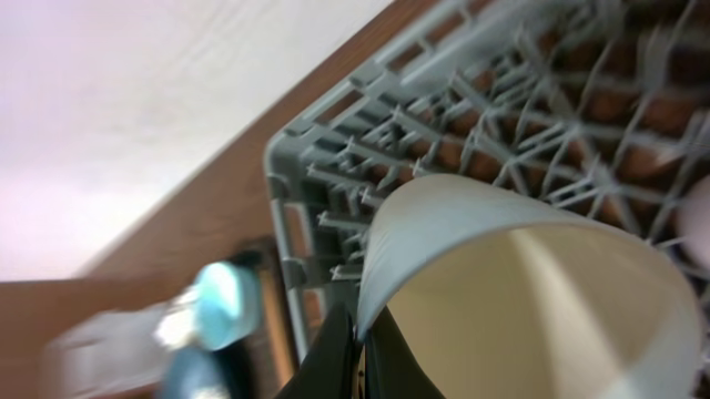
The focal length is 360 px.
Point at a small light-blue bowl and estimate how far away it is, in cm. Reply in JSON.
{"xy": [227, 306], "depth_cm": 52.8}
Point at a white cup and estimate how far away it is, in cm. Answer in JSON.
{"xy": [477, 300], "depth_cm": 14.7}
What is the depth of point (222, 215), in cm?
62.4
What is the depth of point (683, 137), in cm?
24.8
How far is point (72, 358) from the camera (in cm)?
78.8
